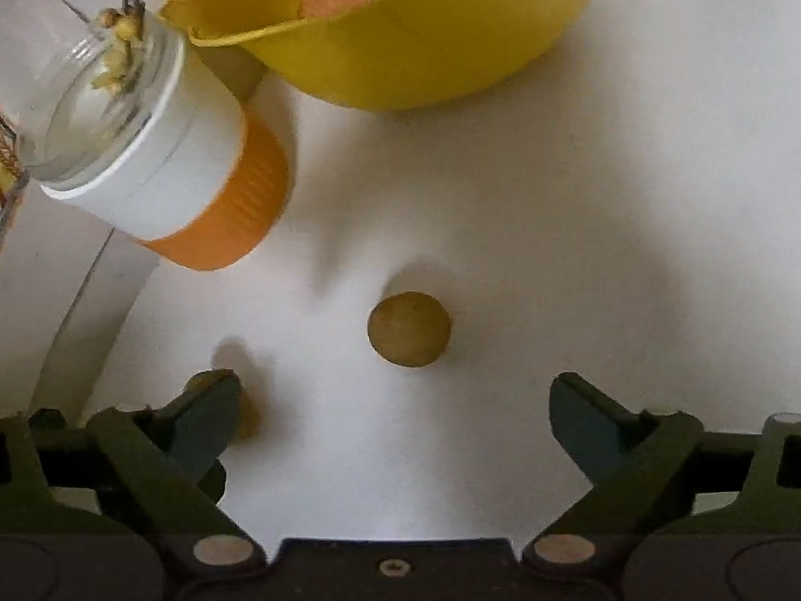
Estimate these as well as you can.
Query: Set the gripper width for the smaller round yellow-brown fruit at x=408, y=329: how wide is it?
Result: ~29 millimetres
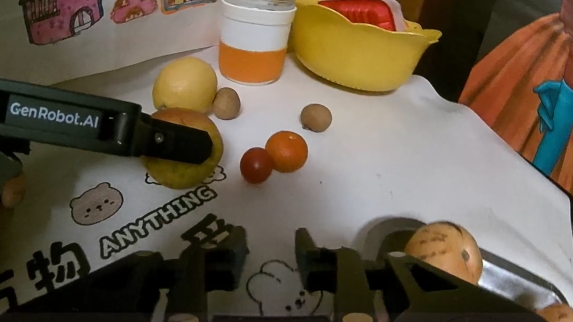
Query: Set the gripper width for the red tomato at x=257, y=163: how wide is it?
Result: ~25 millimetres
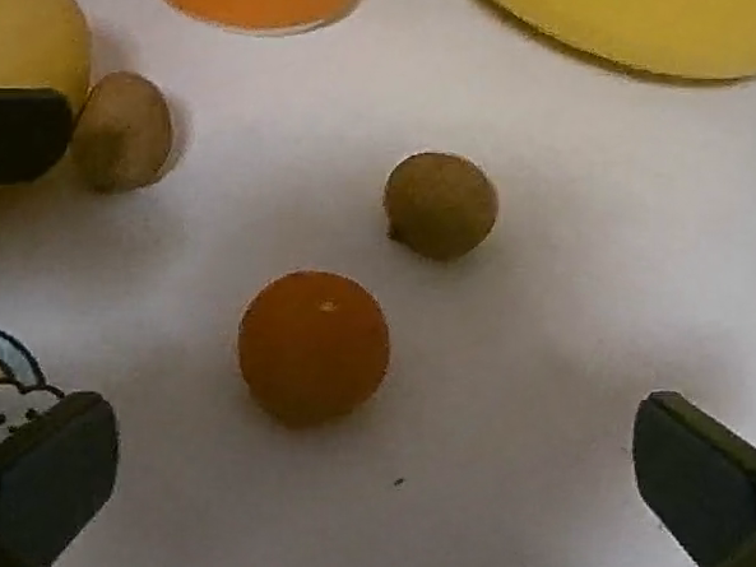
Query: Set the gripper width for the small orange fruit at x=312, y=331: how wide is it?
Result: ~33 millimetres
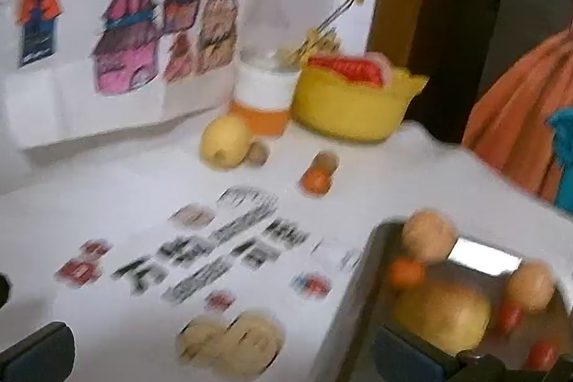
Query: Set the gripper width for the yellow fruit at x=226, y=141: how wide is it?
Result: ~52 millimetres
